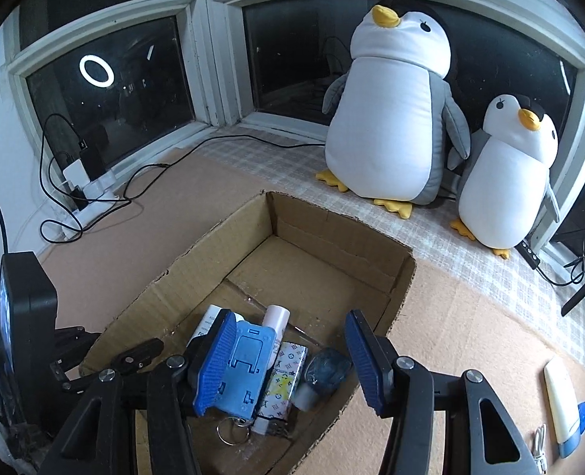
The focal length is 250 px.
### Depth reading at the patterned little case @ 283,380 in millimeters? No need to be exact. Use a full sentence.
As far as I can tell, the patterned little case @ 283,380 is 167 mm from the camera.

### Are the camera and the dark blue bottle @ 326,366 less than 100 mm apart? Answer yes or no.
No.

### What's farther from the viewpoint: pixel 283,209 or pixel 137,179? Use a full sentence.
Between pixel 283,209 and pixel 137,179, the object deeper in the scene is pixel 137,179.

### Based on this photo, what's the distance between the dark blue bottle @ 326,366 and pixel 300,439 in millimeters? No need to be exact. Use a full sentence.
The vector from the dark blue bottle @ 326,366 to pixel 300,439 has a length of 64 mm.

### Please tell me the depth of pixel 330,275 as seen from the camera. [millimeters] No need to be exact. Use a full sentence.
Pixel 330,275 appears at a camera distance of 247 mm.

